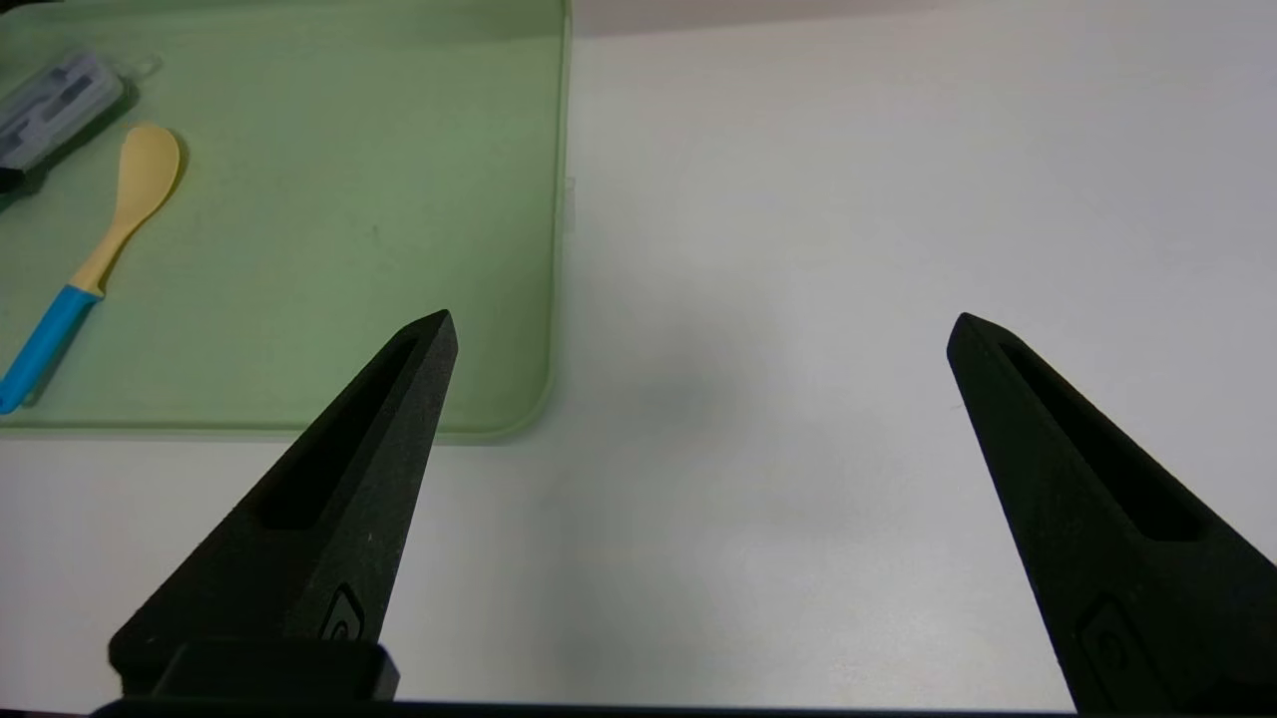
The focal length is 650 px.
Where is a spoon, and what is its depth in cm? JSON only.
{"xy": [153, 153], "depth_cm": 37.3}
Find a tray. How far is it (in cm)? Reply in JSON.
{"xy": [361, 212], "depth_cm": 35.7}
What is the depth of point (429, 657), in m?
0.31
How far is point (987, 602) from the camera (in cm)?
28.3
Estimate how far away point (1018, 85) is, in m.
0.33
